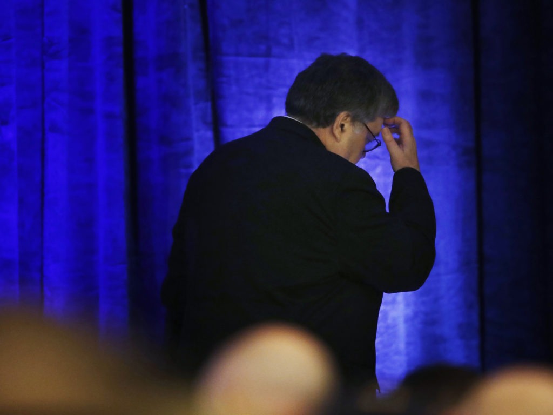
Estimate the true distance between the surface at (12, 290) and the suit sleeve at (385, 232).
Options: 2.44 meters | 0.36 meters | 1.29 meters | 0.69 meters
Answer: 1.29 meters
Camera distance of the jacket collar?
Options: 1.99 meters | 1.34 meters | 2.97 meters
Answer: 1.99 meters
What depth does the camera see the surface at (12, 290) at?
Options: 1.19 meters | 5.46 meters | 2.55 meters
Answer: 2.55 meters
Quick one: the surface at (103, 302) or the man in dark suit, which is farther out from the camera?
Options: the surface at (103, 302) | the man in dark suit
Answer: the surface at (103, 302)
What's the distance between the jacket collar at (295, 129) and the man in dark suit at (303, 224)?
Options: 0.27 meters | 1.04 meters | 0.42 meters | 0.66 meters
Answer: 0.27 meters
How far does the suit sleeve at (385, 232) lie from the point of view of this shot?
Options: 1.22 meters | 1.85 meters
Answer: 1.85 meters
